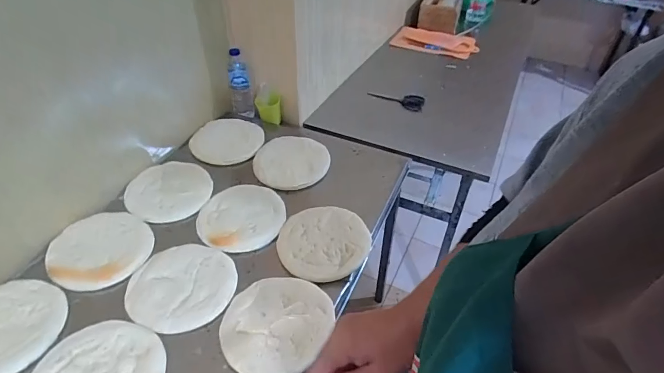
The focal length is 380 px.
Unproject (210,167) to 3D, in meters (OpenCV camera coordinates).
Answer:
(-0.326, -0.052, 1.024)

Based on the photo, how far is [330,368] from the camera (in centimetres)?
38.1

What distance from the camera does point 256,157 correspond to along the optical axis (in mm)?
1047

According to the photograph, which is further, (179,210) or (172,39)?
(172,39)

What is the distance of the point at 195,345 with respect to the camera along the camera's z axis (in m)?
0.664

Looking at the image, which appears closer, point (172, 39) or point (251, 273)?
point (251, 273)

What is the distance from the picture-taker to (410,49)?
1745 mm

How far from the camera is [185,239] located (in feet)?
2.779

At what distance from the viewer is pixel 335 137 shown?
1163 mm

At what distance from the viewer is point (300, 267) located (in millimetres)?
786

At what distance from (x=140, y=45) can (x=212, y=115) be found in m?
0.374

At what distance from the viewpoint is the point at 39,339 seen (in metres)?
0.648

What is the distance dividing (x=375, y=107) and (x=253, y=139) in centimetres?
53.6

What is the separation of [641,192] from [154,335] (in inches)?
28.08

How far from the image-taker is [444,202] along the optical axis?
128.2cm

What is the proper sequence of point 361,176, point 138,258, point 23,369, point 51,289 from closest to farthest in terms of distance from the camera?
point 23,369, point 51,289, point 138,258, point 361,176

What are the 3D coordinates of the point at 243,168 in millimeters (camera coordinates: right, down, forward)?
(-243, -49, 1049)

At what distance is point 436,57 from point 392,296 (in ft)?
3.467

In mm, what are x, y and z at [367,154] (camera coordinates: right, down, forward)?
(101, -89, 1076)

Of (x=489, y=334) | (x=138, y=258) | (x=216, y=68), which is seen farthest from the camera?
(x=216, y=68)

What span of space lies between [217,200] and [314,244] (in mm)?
271

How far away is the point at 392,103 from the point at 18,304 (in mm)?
1220

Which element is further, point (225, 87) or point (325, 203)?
point (225, 87)
